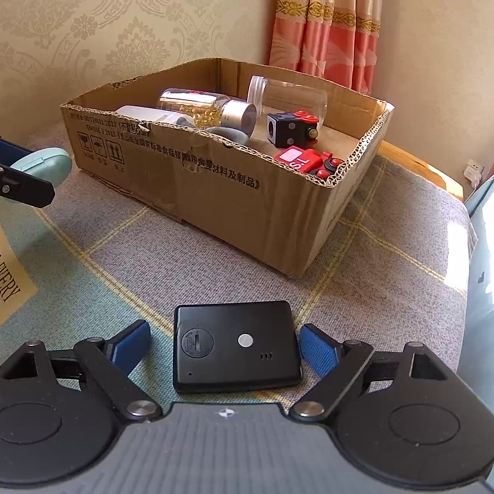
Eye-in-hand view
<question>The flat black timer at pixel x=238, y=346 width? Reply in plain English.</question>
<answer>That'd be about 6.3 cm.</answer>
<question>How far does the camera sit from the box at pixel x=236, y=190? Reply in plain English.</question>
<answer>Depth: 15.4 cm.</answer>
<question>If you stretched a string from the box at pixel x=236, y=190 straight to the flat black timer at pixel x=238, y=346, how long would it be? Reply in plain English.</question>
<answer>approx 8.3 cm</answer>
